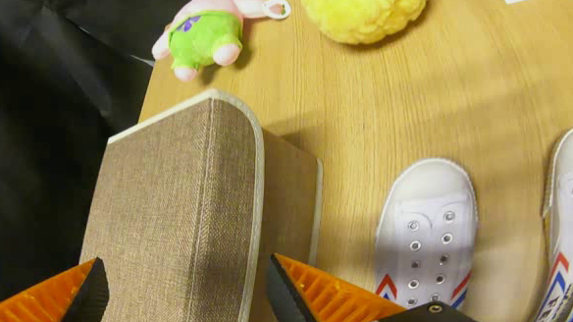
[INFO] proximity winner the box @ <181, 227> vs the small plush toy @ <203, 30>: box
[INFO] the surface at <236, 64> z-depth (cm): 54.9
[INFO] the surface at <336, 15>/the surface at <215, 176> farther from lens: surface at <336, 15>
